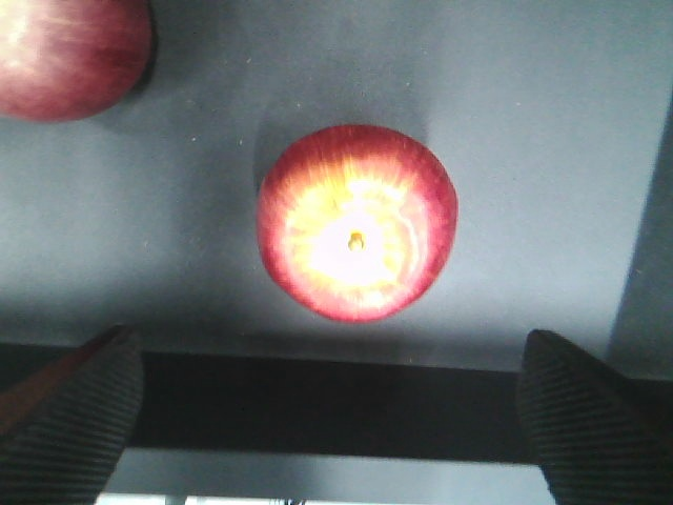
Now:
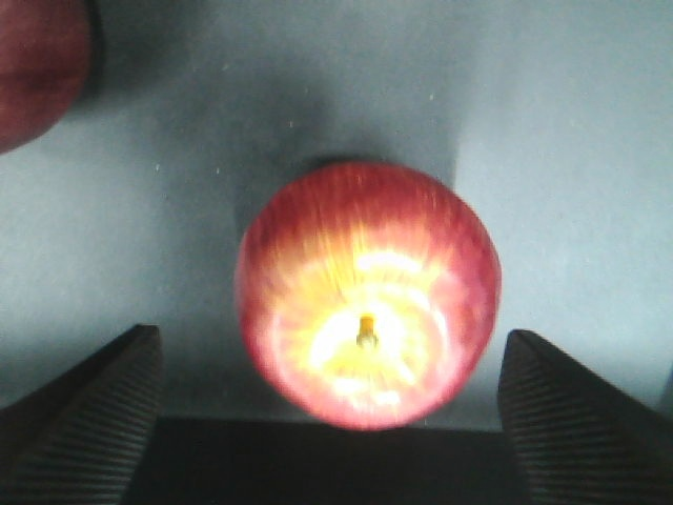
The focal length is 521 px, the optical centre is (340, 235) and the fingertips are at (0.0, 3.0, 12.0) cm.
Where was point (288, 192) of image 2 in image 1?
[297, 143]
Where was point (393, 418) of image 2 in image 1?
[377, 310]
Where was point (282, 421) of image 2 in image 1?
[289, 358]
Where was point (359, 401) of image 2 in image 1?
[350, 296]
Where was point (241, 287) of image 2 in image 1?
[261, 213]
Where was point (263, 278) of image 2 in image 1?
[279, 198]
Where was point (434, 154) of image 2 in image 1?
[411, 129]
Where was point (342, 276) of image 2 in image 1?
[337, 192]
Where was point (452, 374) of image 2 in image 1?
[421, 271]
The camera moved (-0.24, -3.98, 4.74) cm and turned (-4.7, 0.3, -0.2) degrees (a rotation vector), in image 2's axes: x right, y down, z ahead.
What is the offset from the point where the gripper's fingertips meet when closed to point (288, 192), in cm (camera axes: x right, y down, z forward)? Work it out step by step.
Same point in image 1: (297, 143)
Lens distortion: small
Without the rotation = (297, 143) rotated by (4.7, -0.3, 0.2) degrees = (294, 98)
Parallax in y = 98 - 192 = -94 px
Pixels from centre = 98 - 235 = -137 px
Depth = (focal length × move down - pixels from centre × move ahead) / parallax = (521 × (-3.98) - (-137) × 4.74) / (-94) = (-2073.58 - (-649.38)) / (-94) = -1424.2 / (-94) = 15.2 cm
Right of the camera = (x - centre x) × depth / focal length = (288 - 340) × 15.2 / 521 = -1.5 cm
Down from the camera = (y - centre y) × depth / focal length = (192 - 235) × 15.2 / 521 = -1.3 cm
From the fingertips = (right, down, depth) - fingertips = (-1.5, -1.3, 15.2) - (0.0, 3.0, 12.0) = (-1.5, -4.3, 3.2) cm
Is that point where the fingertips would close? no
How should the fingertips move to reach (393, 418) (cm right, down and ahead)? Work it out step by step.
Same point in image 1: (377, 310)
Lens distortion: small
Without the rotation = (377, 310) rotated by (4.7, -0.3, 0.2) degrees = (374, 267)
Parallax in y = 267 - 418 = -151 px
Pixels from centre = 267 - 235 = 32 px
Depth = (focal length × move down - pixels from centre × move ahead) / parallax = (521 × (-3.98) - 32 × 4.74) / (-151) = (-2073.58 - 151.68) / (-151) = -2225.26 / (-151) = 14.7 cm
Right of the camera = (x - centre x) × depth / focal length = (393 - 340) × 14.7 / 521 = 1.5 cm
Down from the camera = (y - centre y) × depth / focal length = (418 - 235) × 14.7 / 521 = 5.2 cm
From the fingertips = (right, down, depth) - fingertips = (1.5, 5.2, 14.7) - (0.0, 3.0, 12.0) = (1.5, 2.2, 2.7) cm
Is that point where the fingertips would close? no
